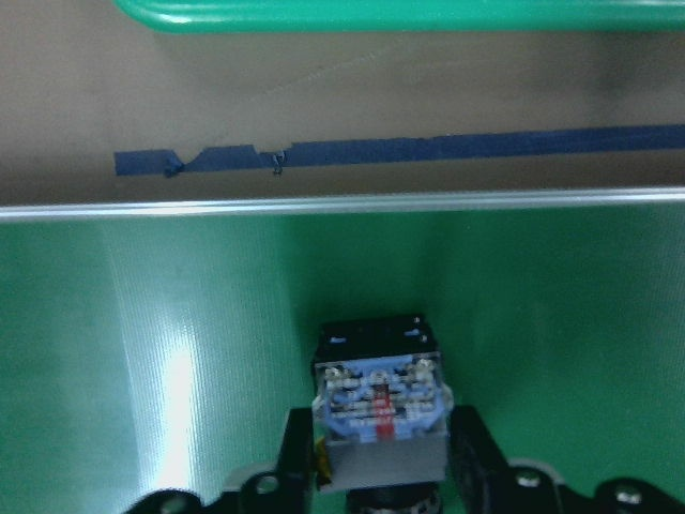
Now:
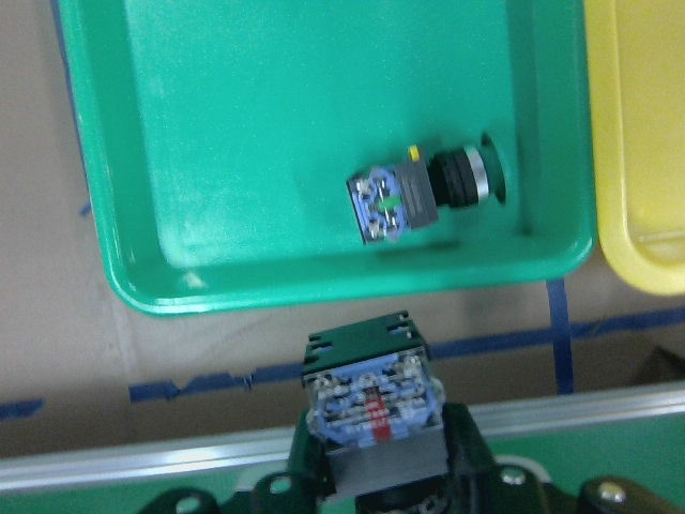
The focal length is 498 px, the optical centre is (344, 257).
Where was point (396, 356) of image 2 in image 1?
moved
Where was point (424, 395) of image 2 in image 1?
moved
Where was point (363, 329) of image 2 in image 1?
moved
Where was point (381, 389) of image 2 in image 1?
moved
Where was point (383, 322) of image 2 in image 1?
moved
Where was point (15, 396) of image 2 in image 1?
out of view
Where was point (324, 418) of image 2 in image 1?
moved
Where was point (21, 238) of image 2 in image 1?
out of view
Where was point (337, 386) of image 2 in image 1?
moved
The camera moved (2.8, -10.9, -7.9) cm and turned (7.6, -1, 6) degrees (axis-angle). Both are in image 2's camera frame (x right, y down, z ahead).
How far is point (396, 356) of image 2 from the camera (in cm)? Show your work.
Same point in image 1: it moved, so can't triangulate
Estimated depth ≈ 15.8 cm
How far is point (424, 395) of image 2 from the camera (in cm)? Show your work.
Same point in image 1: it moved, so can't triangulate
Estimated depth ≈ 14.9 cm
